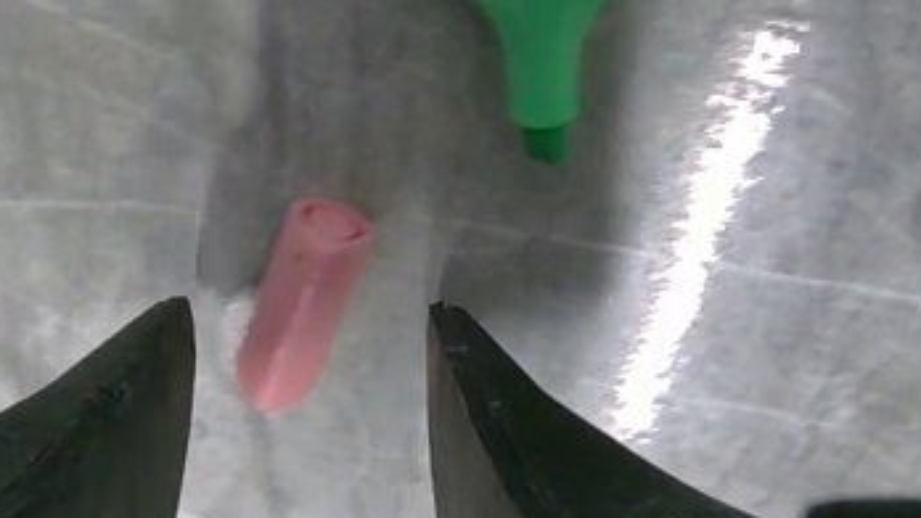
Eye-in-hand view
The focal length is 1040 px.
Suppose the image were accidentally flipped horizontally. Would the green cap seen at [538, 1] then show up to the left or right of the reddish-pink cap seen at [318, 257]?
left
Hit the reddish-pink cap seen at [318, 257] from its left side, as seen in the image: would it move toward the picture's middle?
yes
